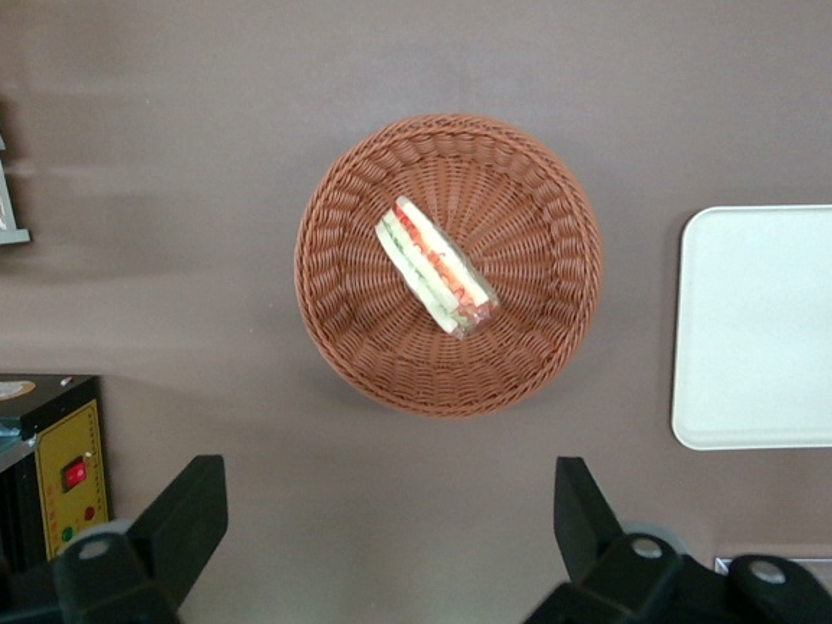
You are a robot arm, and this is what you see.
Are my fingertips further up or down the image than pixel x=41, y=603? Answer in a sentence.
In the image, the fingertips appear further up.
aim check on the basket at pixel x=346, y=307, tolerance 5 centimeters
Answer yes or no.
no
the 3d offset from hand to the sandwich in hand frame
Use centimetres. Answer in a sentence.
Travel 1.1 centimeters to the right, 1.5 centimeters up and 33.4 centimeters forward.
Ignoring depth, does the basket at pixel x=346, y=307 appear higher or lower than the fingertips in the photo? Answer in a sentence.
The basket at pixel x=346, y=307 is higher in the photo.
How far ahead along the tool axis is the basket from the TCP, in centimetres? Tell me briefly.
About 41.9 centimeters along the axis.
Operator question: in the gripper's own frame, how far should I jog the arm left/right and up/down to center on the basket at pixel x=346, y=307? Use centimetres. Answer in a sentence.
The alignment correction needed for the basket at pixel x=346, y=307 in the tool frame is 7.9 centimeters to the left and 4.0 centimeters down.
